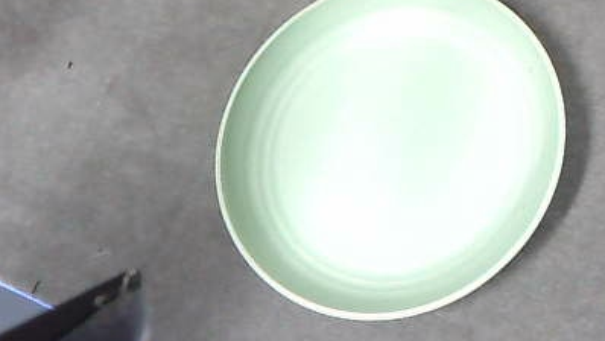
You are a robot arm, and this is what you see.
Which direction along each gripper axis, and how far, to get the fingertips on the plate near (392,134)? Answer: Right 0.3 cm / down 5.9 cm / forward 25.8 cm
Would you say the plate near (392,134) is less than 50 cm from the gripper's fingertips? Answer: Yes
